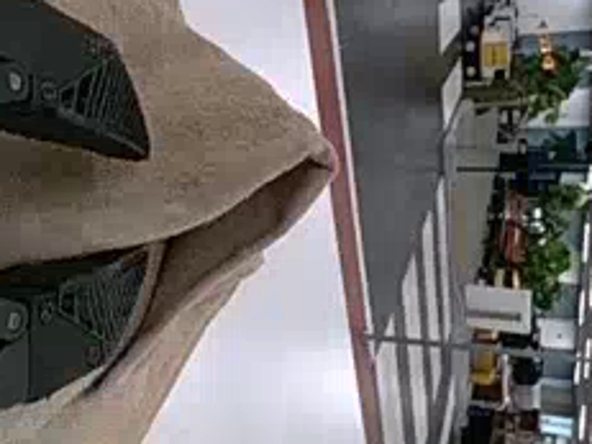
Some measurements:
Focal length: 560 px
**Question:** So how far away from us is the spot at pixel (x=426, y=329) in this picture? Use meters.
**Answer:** It's about 5.87 m away.

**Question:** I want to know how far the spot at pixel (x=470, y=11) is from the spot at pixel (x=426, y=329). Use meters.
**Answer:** They're about 5.97 m apart.

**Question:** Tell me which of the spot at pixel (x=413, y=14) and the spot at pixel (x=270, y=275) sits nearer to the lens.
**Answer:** The spot at pixel (x=270, y=275) sits closer.

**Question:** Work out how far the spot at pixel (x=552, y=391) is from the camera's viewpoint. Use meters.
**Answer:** About 12.11 m from the camera.

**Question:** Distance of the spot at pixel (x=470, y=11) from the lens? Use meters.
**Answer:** Its depth is about 9.13 m.

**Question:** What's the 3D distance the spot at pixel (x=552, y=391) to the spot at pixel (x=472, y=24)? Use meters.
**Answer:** They're about 8.18 m apart.

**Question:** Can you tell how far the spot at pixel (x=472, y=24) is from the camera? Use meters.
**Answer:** Somewhere near 9.44 m.

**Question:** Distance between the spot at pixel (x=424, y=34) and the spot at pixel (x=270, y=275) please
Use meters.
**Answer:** They're about 5.46 m apart.

